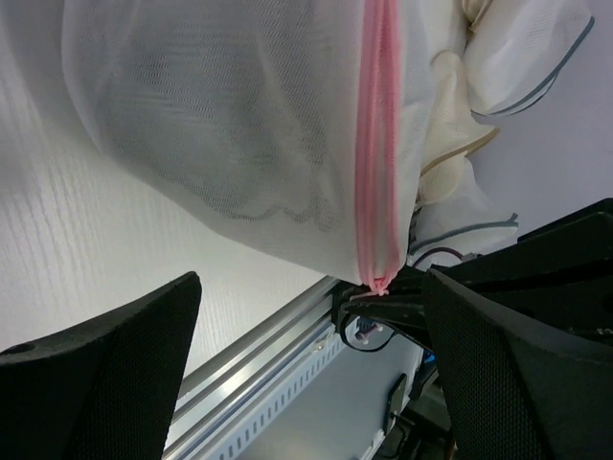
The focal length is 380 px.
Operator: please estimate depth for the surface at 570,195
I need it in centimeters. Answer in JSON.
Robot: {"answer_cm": 59.0}
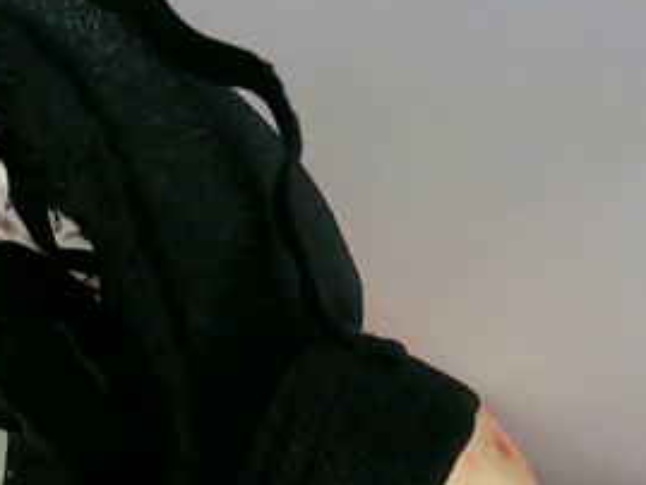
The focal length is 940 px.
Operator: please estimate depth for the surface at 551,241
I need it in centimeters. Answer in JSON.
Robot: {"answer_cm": 28.0}
